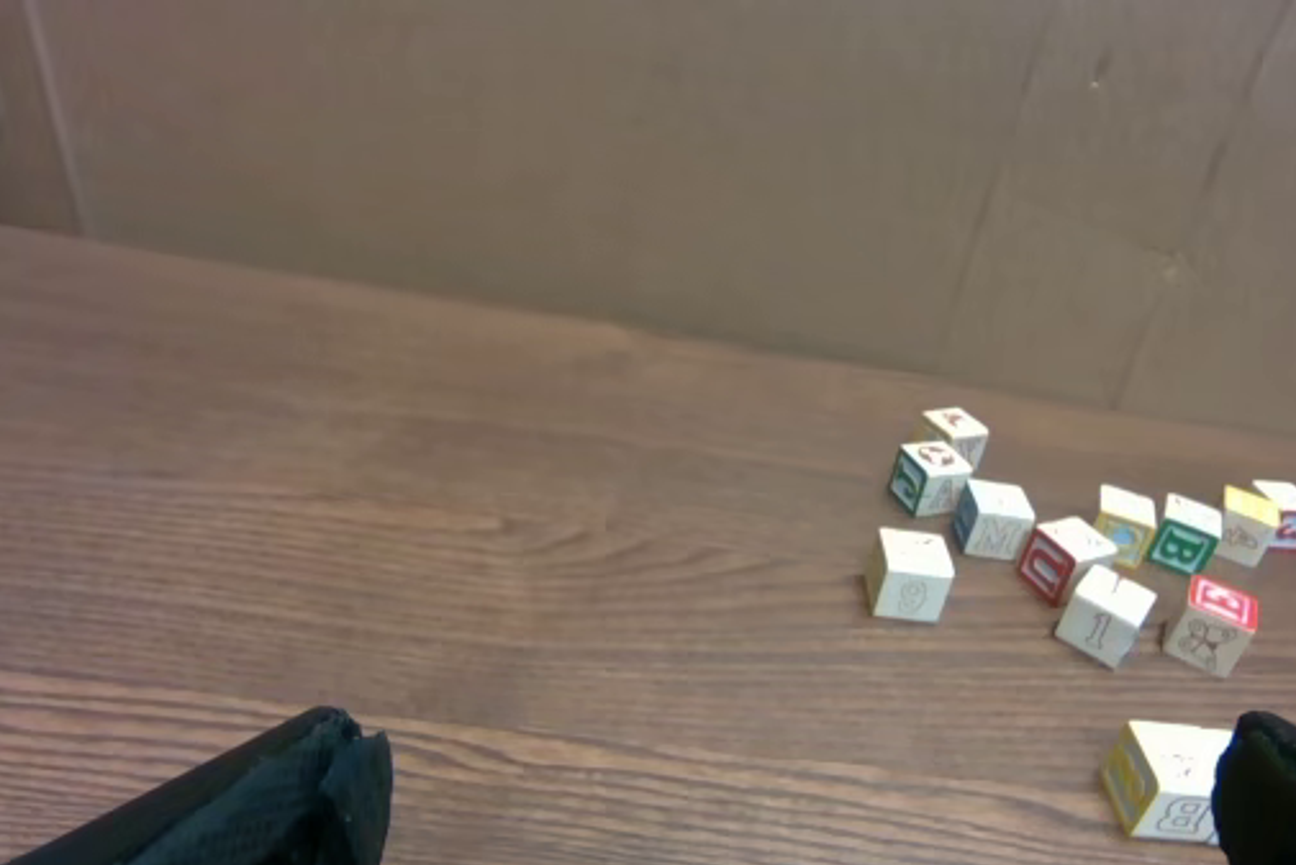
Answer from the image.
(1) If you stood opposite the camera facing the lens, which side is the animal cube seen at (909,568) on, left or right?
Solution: left
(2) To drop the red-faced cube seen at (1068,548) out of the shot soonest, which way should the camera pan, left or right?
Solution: left
